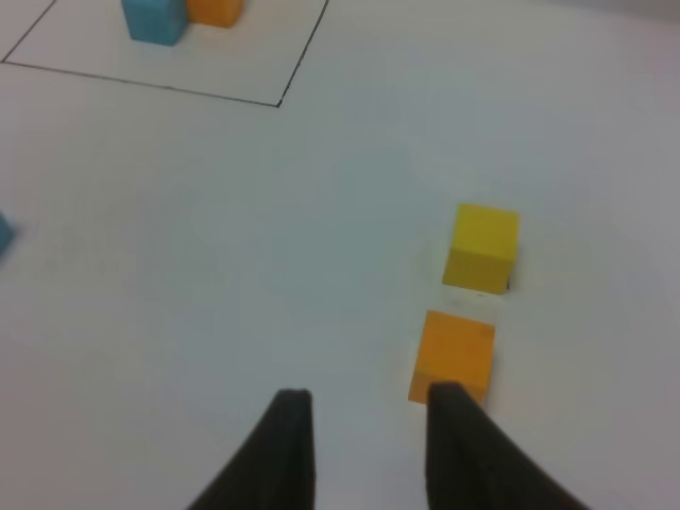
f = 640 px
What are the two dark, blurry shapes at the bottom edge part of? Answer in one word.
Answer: Gripper
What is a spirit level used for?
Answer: A spirit level is used to check whether a surface is perfectly horizontal or vertical.
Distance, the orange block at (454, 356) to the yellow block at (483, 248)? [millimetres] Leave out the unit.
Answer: 81
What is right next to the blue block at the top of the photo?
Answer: An orange block
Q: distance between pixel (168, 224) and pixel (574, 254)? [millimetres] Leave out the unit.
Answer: 291
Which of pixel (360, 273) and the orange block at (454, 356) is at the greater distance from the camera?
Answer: pixel (360, 273)
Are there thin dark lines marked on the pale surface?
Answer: Yes, thin dark lines are marked on the surface near the top left.
